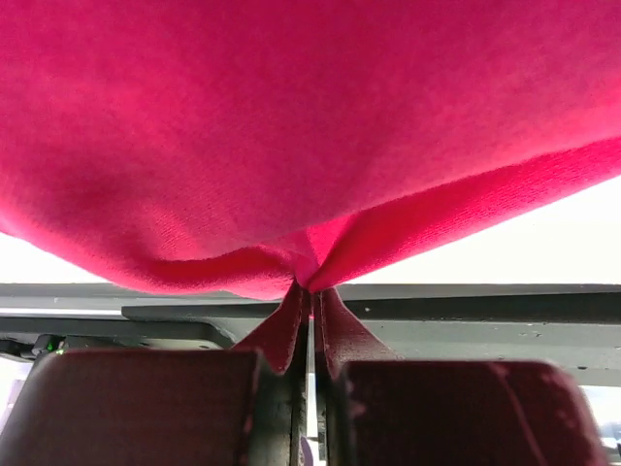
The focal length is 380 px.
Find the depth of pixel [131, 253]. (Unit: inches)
Depth: 4.4 in.
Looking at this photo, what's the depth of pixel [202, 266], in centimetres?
That's 12.5 cm.
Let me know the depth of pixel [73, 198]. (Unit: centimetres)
The depth is 9.7 cm.
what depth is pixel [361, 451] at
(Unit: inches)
Roughly 1.2 in from the viewpoint.
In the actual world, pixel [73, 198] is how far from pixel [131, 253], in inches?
About 0.9 in, straight-line.
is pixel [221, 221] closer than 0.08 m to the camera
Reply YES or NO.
NO
